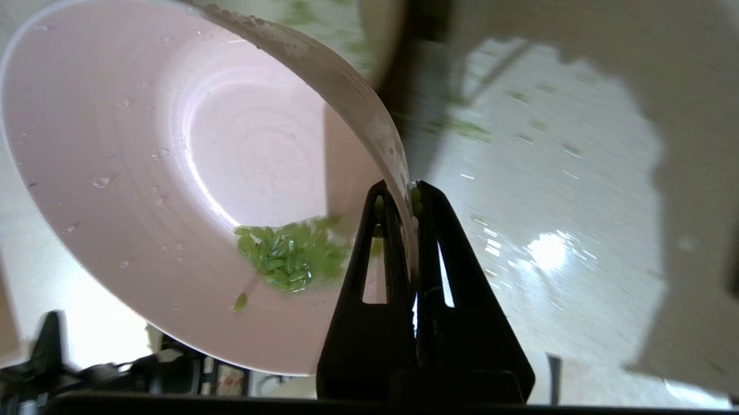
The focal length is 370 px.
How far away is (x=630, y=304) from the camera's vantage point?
1.258ft

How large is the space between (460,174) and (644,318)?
241 millimetres

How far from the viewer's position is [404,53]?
0.414 meters

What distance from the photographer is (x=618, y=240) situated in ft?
1.228

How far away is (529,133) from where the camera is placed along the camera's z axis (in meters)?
0.387

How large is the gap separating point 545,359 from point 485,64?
1.122ft

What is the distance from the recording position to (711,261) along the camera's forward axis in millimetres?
346

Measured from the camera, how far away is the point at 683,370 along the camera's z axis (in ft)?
1.237

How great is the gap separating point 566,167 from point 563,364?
0.228 meters

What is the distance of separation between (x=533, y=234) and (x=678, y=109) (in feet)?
0.561

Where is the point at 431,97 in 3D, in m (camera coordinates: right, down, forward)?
(0.069, -0.125, 0.418)

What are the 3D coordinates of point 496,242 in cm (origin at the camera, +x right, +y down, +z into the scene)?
(14.3, 3.8, 42.3)

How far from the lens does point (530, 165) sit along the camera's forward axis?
39.4 centimetres

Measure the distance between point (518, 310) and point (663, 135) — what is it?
23.2 cm

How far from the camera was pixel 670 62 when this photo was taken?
32.5 centimetres

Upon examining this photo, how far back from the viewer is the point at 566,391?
43.0 cm

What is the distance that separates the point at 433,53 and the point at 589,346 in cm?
36.7

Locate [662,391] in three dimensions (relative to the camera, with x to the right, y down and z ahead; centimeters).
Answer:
(30.9, 19.2, 38.9)
